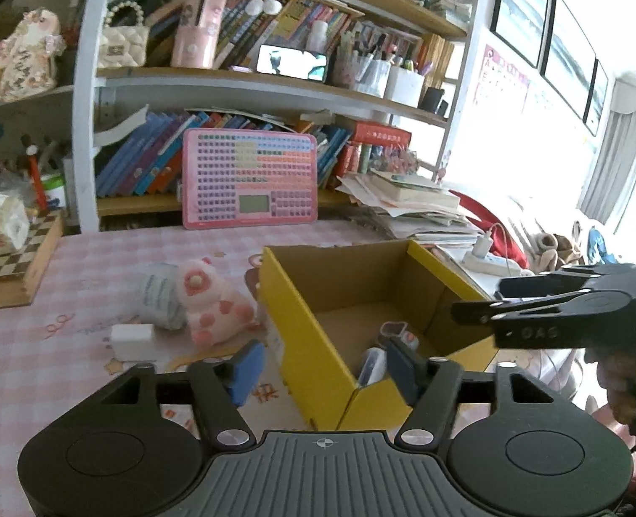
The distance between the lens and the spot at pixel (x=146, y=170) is 605 mm.
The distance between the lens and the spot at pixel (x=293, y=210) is 719 mm.
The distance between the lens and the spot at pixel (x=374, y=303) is 501 mm.
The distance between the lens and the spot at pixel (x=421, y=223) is 708 mm.
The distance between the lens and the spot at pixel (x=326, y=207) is 829 mm.
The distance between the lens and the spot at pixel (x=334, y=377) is 231 mm.
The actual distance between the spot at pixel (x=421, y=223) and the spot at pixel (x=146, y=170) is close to 643 mm.
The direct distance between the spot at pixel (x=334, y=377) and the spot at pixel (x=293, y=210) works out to 533 mm.
